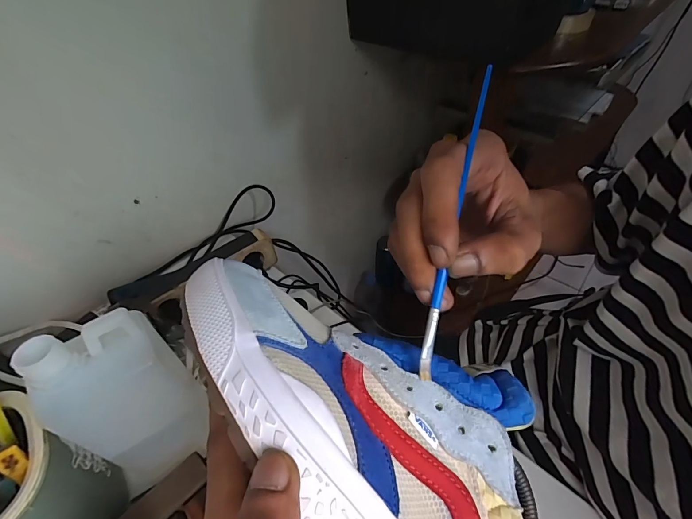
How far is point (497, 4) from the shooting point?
2.030 ft

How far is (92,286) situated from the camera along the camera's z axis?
0.53m

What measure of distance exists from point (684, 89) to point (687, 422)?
2070mm

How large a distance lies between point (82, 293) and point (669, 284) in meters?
0.68

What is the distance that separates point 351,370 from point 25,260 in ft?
1.62

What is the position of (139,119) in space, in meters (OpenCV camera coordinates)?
(-0.300, -0.204, 0.515)

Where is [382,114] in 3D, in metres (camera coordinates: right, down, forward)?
(0.088, -0.354, 0.865)

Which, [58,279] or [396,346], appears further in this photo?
[58,279]

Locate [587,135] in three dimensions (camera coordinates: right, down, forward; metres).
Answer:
(0.812, -0.418, 1.192)

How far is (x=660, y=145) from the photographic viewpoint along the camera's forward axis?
0.29 meters

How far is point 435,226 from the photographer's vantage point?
174mm

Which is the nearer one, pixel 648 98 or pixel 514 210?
pixel 514 210

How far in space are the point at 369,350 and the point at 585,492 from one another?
0.32 metres

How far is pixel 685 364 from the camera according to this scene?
0.841 feet

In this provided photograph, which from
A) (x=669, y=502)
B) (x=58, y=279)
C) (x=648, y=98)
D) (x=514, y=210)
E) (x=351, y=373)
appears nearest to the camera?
(x=351, y=373)

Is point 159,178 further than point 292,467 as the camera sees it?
Yes

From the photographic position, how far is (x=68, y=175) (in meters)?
0.45

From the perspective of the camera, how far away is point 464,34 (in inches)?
26.43

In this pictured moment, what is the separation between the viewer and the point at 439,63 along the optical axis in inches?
29.46

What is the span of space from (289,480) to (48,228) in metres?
0.50

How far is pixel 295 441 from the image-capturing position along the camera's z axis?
0.464ft

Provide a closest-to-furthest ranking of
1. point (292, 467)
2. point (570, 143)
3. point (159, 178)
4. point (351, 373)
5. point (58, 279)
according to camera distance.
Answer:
point (292, 467), point (351, 373), point (58, 279), point (159, 178), point (570, 143)

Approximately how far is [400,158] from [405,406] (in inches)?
35.16
